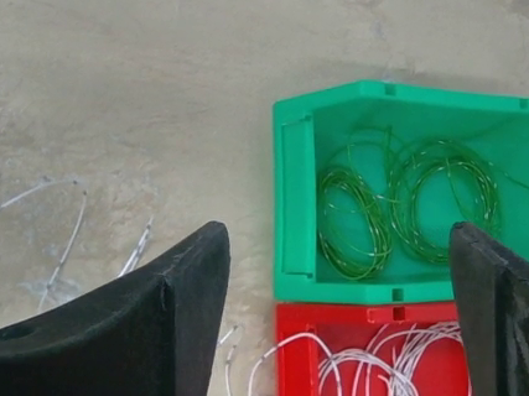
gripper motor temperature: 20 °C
<question>Let me know the depth of the green bin at (291,180).</question>
<answer>32.0cm</answer>
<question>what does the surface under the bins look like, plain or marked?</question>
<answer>It's a tan-grey surface with blotchy, scuffed marks.</answer>
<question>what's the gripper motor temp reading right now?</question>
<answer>The gripper motor is reading 20 °C.</answer>
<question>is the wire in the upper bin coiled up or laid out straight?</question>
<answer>It's coiled up into loose loops.</answer>
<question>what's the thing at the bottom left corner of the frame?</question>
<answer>A black gripper finger</answer>
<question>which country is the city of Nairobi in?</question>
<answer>Nairobi is in Kenya.</answer>
